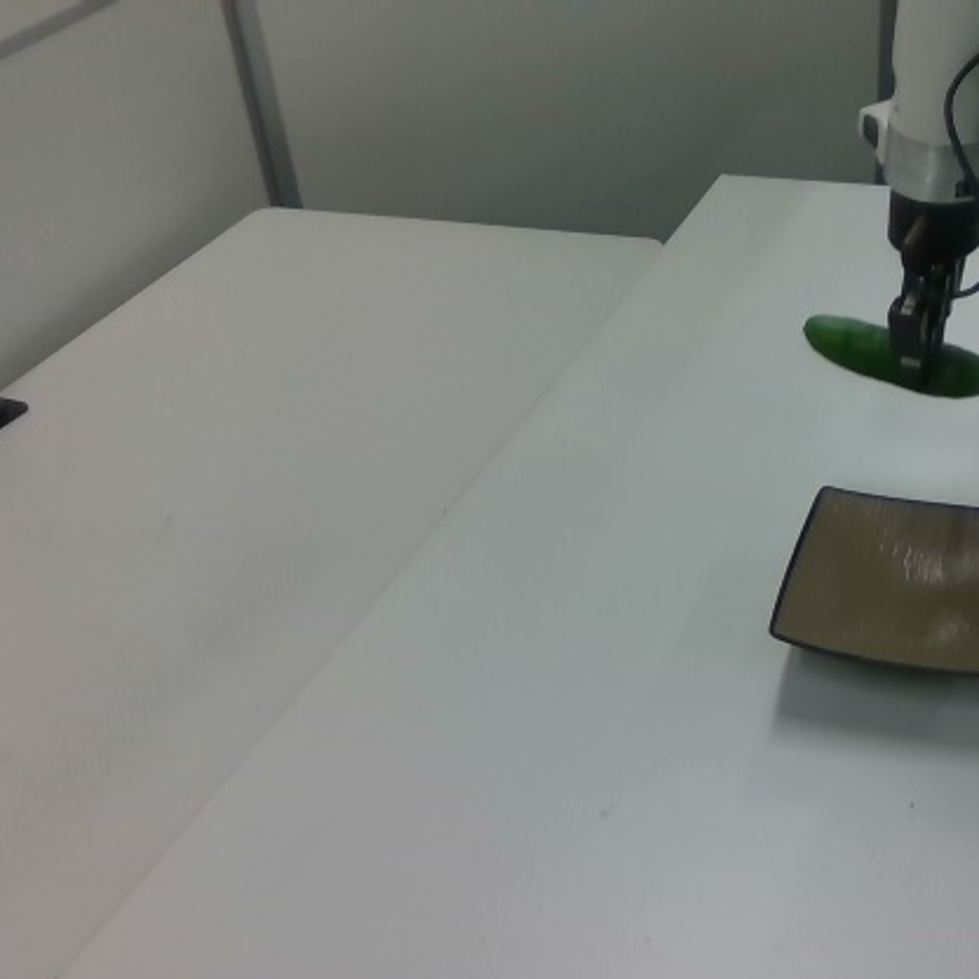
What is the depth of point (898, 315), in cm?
112.4
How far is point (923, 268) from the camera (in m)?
1.119
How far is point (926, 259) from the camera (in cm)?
111.3
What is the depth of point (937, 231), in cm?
109.4
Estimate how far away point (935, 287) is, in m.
1.142
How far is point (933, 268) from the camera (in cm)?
112.5
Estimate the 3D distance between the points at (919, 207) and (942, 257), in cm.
4.4
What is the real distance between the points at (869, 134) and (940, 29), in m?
0.152
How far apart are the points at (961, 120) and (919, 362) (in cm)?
22.1
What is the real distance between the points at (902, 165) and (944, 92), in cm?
6.9
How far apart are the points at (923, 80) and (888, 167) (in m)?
0.086
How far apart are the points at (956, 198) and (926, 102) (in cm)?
7.9
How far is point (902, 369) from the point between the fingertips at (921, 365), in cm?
3.8
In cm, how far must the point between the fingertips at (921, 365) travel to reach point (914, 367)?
4.0
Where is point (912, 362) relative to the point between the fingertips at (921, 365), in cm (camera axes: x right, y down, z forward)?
-1.5, 0.3, -3.9
